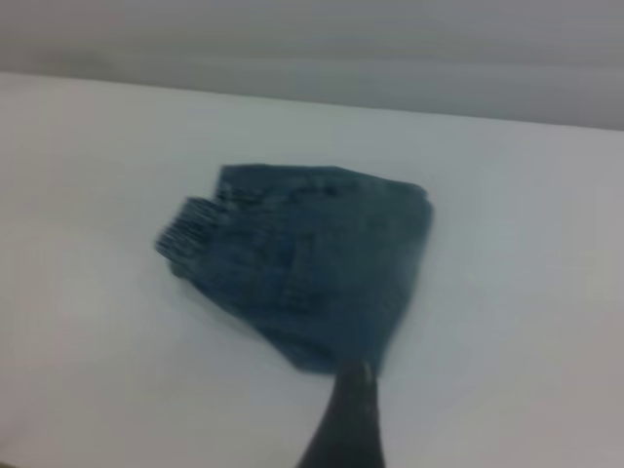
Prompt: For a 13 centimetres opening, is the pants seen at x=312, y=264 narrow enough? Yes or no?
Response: no

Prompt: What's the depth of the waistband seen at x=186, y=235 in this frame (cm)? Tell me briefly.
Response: The waistband seen at x=186, y=235 sits about 65.1 centimetres away.

